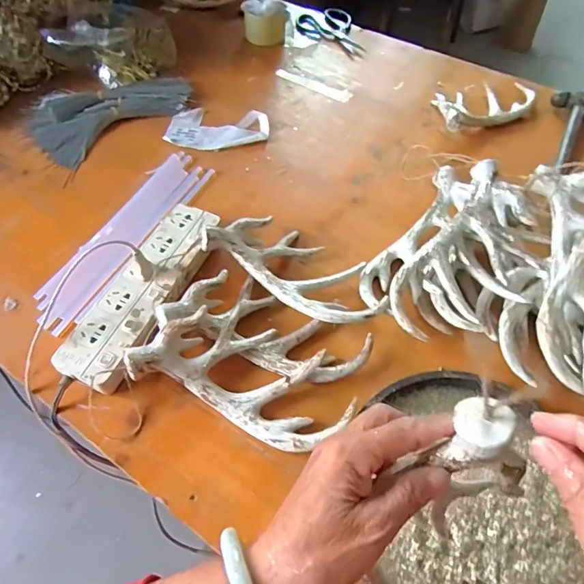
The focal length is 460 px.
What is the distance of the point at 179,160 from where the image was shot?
718 millimetres

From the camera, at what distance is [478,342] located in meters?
0.513

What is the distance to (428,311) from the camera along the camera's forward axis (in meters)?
0.529

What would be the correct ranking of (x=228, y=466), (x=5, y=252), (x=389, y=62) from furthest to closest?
1. (x=389, y=62)
2. (x=5, y=252)
3. (x=228, y=466)

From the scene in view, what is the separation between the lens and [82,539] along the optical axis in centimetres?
98.1

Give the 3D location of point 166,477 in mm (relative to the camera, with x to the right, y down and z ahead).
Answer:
(-120, 178, 440)

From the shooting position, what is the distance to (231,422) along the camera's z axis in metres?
0.470

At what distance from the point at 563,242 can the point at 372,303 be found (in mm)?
225

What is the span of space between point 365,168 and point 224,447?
0.457 meters

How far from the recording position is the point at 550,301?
46.3 cm

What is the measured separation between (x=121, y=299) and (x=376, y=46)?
76.2cm

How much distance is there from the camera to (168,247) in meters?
0.571

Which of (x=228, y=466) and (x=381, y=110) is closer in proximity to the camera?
(x=228, y=466)

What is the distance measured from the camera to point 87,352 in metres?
0.487

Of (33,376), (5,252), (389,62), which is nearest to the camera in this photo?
(33,376)

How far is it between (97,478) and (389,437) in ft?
3.151

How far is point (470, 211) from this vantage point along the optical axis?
0.549 meters

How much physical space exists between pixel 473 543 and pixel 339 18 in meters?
1.040

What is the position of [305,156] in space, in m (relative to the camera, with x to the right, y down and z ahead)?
(0.022, -0.215, 0.726)

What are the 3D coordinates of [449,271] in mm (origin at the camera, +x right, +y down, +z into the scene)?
(185, -24, 535)

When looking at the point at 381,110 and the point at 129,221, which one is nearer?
the point at 129,221

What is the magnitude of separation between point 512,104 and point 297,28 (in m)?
0.478
